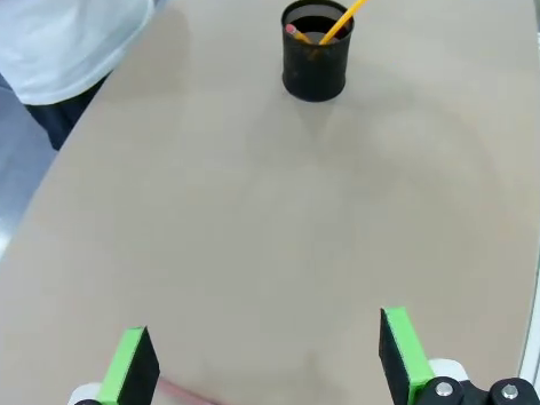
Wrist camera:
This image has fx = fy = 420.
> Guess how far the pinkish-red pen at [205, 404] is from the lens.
approx. 0.364 metres
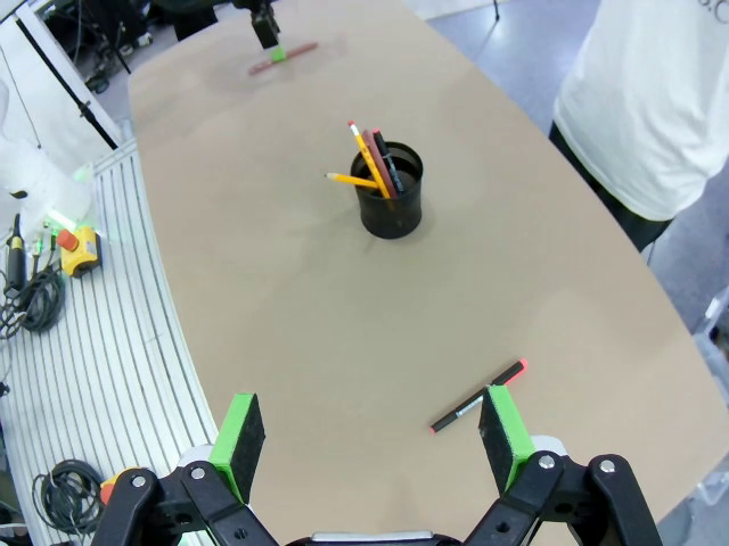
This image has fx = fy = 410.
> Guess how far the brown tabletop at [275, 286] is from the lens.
approx. 0.527 metres
